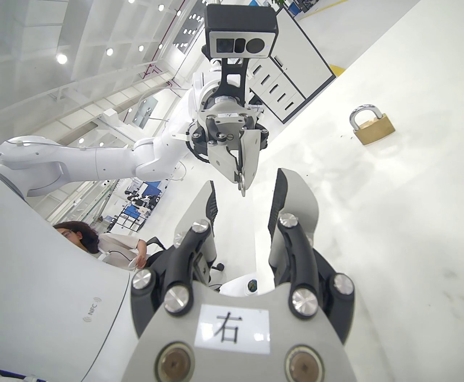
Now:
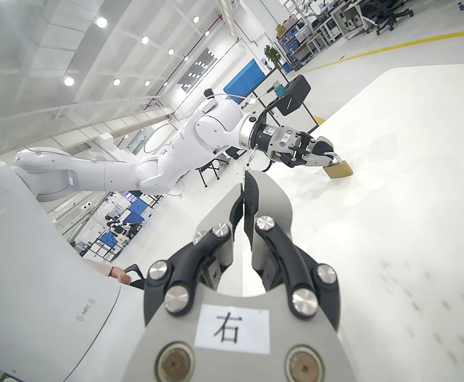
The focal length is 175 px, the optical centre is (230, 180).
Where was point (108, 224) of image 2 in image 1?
[128, 198]
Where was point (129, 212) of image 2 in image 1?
[146, 185]
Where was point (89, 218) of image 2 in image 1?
[111, 194]
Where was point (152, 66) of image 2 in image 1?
[144, 27]
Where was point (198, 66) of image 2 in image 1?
[193, 20]
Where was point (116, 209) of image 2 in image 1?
[134, 184]
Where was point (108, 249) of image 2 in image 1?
[133, 220]
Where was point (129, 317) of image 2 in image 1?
hidden
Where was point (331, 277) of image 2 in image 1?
on the gripper
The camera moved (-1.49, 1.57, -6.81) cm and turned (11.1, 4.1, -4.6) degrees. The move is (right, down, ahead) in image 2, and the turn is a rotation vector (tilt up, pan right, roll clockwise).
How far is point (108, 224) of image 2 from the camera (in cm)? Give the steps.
In image 1: (128, 198)
Lens distortion: small
Without the rotation = (128, 198) rotated by (-11.1, -4.1, 4.6) degrees = (104, 225)
Shift in x = 104 - 108 = -4 px, too small to triangulate
Depth by eye ≈ 419.1 cm
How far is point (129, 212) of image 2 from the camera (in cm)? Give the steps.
In image 1: (146, 185)
Lens distortion: small
Without the rotation = (146, 185) rotated by (-11.1, -4.1, 4.6) degrees = (126, 213)
Shift in x = 126 - 129 = -3 px, too small to triangulate
Depth by eye ≈ 439.8 cm
